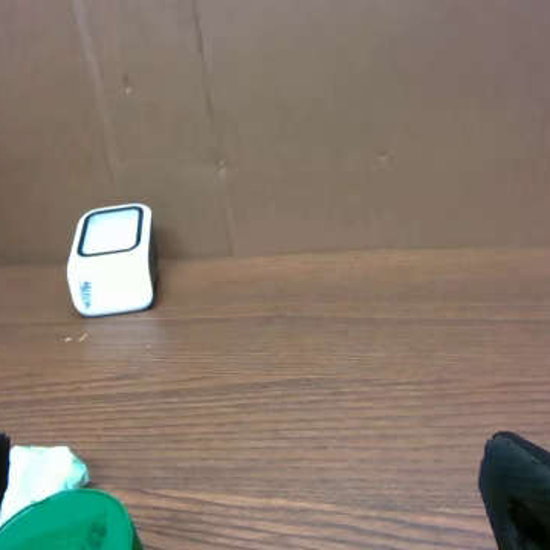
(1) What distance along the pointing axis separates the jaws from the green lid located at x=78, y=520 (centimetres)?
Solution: 7.4
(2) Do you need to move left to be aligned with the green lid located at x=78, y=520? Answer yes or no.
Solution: Yes
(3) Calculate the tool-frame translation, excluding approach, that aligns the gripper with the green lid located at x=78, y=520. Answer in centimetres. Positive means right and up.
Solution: [-7.2, -11.1]
